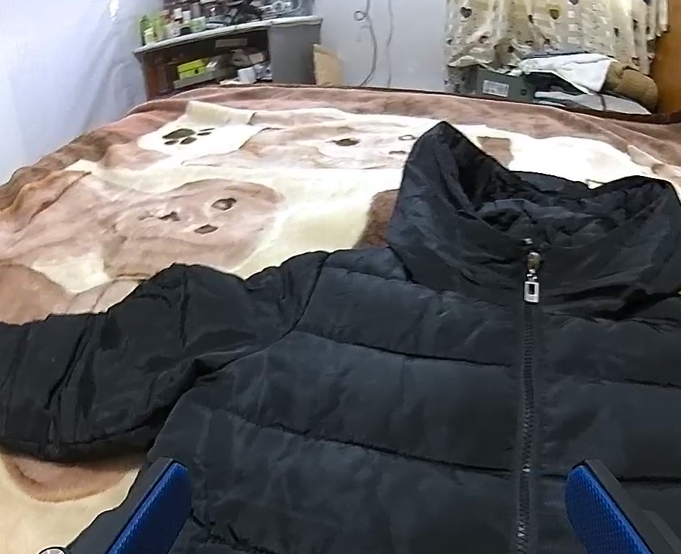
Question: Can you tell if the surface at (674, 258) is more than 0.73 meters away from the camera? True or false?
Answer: false

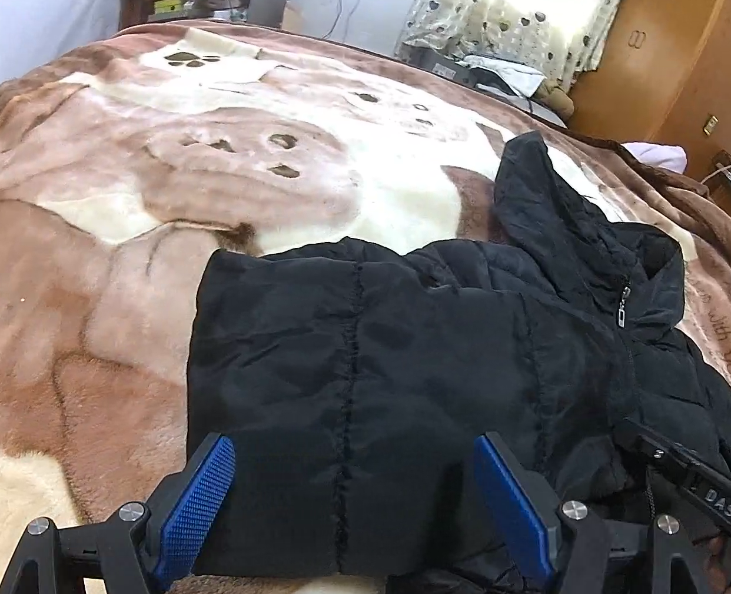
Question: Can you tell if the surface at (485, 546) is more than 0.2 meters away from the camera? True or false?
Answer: false

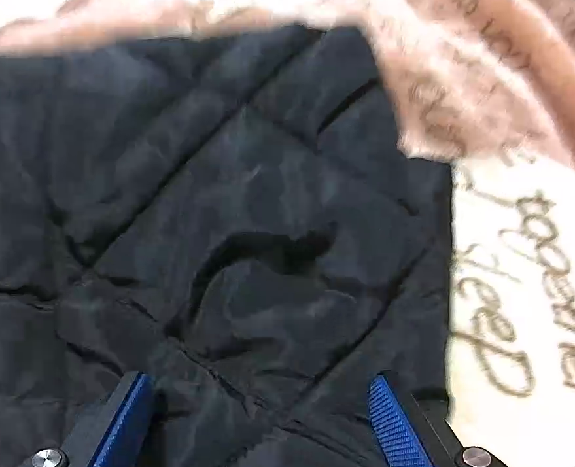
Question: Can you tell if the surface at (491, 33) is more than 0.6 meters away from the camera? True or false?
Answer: false

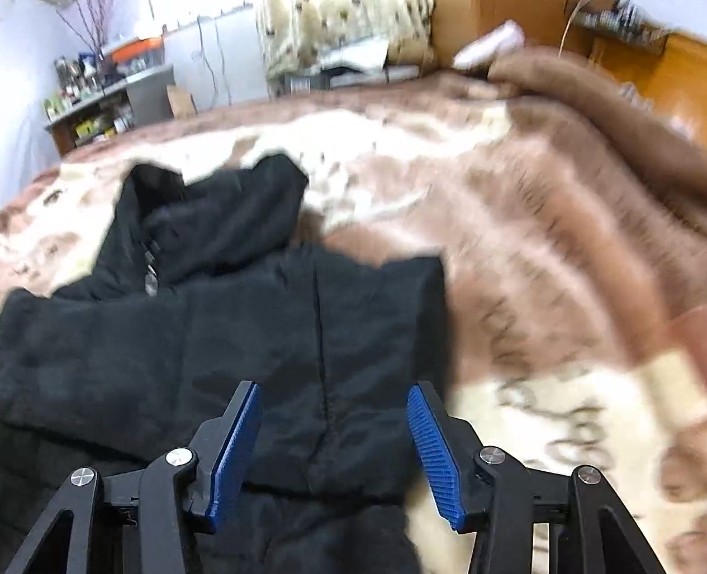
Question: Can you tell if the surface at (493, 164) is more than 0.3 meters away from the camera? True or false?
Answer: true

